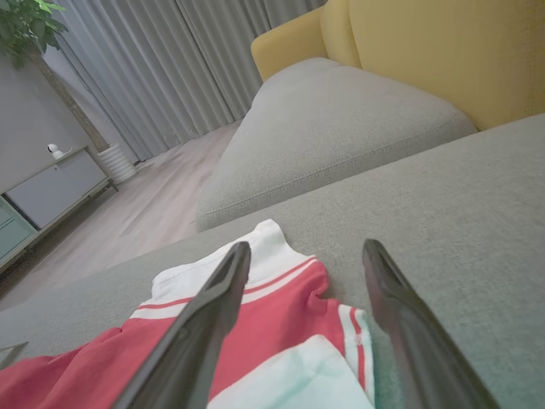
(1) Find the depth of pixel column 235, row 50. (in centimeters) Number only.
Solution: 323
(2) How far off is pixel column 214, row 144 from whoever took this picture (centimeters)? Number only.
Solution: 289
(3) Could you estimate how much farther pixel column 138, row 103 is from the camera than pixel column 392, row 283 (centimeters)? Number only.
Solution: 349
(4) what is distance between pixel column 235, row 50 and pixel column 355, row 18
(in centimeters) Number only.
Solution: 238
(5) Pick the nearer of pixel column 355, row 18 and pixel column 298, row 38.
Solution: pixel column 355, row 18
